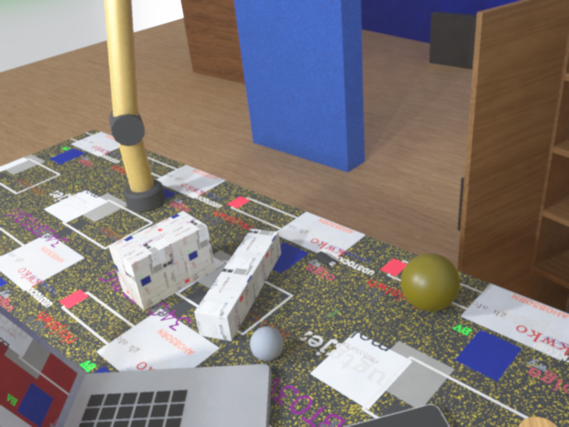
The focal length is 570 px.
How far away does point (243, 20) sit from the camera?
260.5 cm

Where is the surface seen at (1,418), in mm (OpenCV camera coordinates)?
(-277, 200, 559)

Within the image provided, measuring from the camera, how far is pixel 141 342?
0.73m

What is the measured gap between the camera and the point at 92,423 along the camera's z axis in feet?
2.01

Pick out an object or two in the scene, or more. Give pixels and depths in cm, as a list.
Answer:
- plug (325, 258): 83.7 cm
- box (163, 259): 77.6 cm
- ball (267, 344): 66.1 cm

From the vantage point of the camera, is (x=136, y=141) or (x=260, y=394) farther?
(x=136, y=141)

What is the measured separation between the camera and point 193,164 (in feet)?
9.21

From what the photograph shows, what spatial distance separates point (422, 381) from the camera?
2.083 feet

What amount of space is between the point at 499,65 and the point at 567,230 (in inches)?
26.17

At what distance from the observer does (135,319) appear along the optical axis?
771 millimetres

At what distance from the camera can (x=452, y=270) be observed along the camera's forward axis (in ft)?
2.29

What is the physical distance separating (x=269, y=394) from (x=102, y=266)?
1.273 feet

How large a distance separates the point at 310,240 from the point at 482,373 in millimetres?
340

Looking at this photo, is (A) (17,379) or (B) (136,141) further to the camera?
(B) (136,141)

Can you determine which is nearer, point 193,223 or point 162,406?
point 162,406

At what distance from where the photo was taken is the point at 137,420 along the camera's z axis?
611 mm

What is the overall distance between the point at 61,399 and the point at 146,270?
19.7 centimetres

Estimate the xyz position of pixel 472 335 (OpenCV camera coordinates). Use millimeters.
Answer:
(226, 147, 687)
